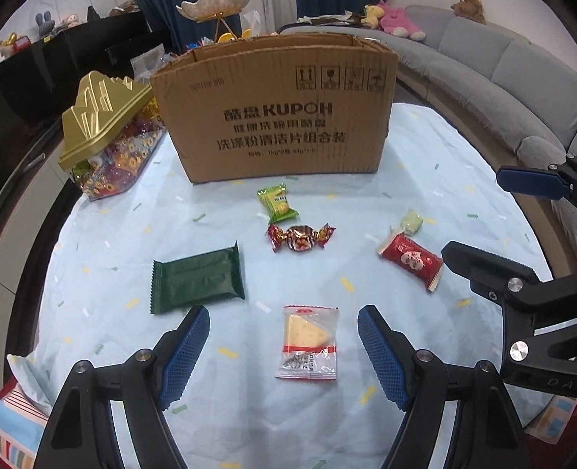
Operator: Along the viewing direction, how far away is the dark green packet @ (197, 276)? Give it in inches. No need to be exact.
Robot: 8 in.
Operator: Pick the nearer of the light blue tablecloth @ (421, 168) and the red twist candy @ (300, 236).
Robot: The red twist candy.
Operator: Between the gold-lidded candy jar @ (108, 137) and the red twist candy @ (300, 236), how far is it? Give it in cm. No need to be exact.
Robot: 28 cm.
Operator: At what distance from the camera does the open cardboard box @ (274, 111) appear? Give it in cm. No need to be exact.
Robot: 20 cm.
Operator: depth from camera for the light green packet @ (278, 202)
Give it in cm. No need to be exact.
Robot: 23 cm.
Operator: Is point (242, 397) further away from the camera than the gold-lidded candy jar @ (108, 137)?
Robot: No.
